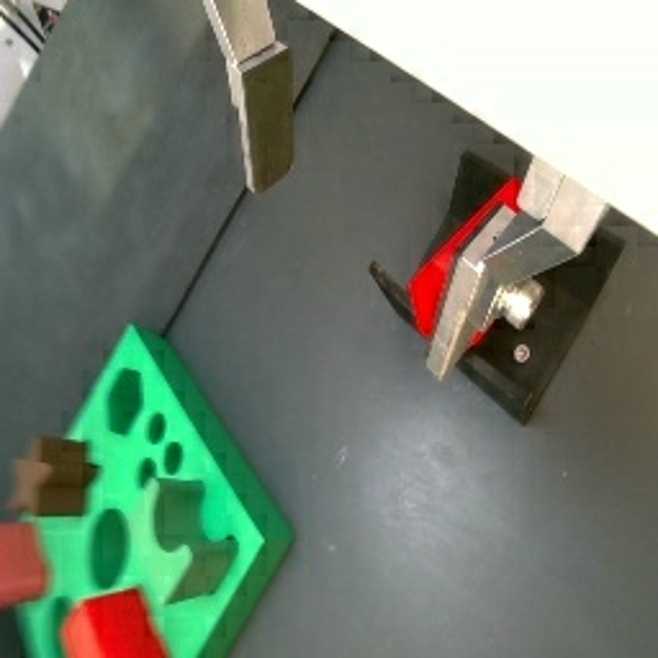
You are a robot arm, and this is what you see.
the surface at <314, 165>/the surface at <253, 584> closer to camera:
The surface at <253, 584>
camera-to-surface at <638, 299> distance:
273mm
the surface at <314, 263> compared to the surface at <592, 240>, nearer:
The surface at <592, 240>
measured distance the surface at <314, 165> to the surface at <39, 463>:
332mm
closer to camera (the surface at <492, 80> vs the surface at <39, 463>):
The surface at <492, 80>
